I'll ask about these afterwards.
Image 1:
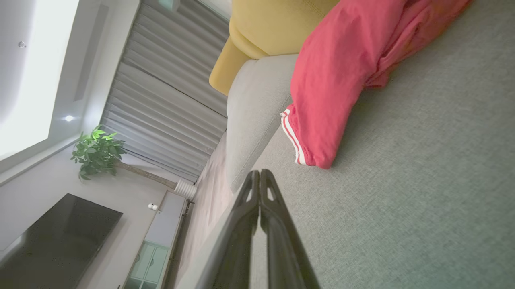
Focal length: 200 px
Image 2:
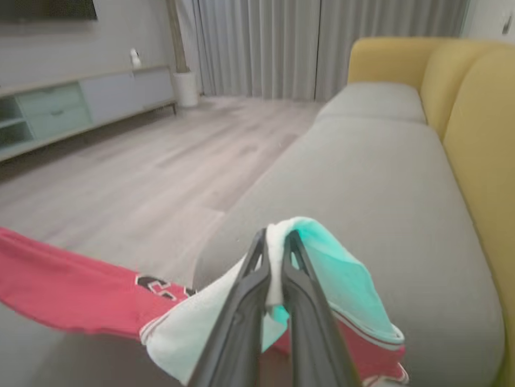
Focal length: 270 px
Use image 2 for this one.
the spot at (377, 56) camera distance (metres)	2.30
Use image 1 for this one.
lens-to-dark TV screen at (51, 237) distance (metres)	2.06
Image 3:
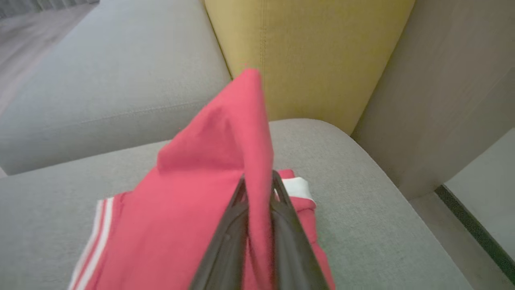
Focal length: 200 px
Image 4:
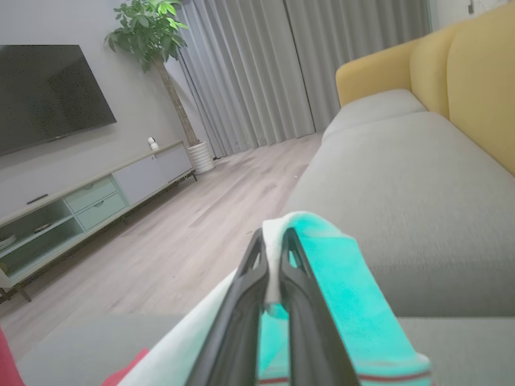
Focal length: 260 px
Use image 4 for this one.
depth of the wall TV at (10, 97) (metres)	2.03
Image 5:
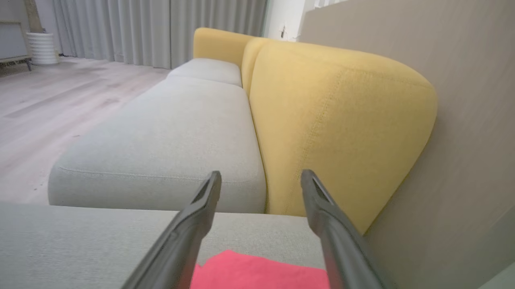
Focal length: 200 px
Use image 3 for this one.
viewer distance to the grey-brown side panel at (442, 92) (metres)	0.37
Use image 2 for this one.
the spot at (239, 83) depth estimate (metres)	3.91
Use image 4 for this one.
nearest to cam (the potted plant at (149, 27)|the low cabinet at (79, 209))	low cabinet
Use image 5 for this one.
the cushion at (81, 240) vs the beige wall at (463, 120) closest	cushion
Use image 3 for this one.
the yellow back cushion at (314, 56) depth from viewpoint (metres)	0.35
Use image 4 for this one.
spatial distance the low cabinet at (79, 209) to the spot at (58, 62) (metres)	1.36
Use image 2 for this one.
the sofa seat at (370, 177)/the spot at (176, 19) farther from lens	spot at (176, 19)
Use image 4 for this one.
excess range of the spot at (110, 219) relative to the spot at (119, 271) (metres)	0.63
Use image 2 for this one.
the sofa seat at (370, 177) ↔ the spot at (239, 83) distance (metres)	3.56
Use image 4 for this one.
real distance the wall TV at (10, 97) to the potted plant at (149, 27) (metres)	1.59
